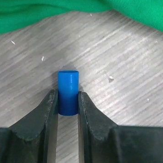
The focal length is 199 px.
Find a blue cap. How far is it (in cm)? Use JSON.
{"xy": [67, 92], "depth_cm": 13.9}
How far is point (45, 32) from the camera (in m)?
0.147
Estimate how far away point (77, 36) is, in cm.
14.8
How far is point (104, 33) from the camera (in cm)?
14.9
